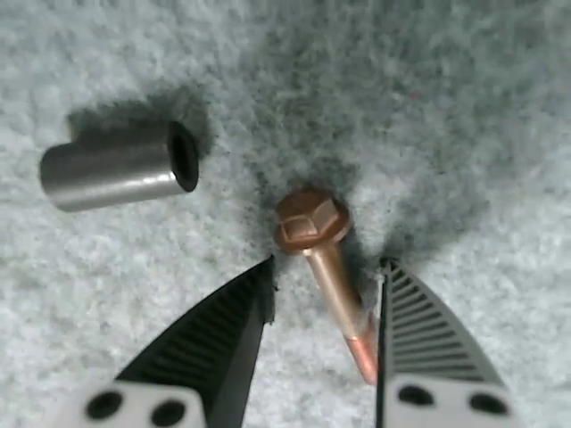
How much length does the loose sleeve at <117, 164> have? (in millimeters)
44 mm
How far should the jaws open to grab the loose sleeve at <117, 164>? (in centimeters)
2.1 cm
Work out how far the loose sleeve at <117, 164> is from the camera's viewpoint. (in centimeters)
11.1 cm
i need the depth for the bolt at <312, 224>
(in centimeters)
11.3 cm
